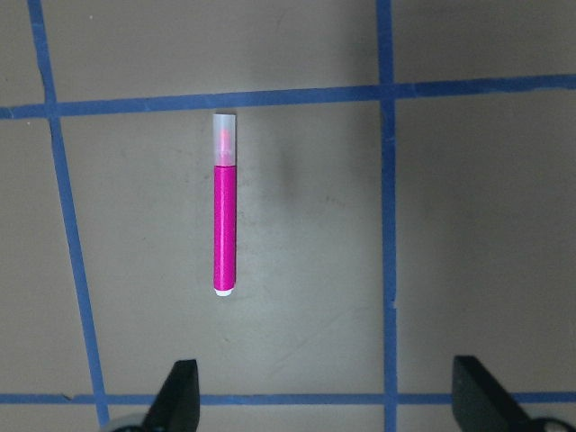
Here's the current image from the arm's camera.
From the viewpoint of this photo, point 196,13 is 280mm away.
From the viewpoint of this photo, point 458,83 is 279mm away.
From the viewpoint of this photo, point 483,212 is 299mm away.
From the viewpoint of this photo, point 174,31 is 284mm away.
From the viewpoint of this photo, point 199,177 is 305mm away.
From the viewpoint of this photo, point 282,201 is 306mm away.
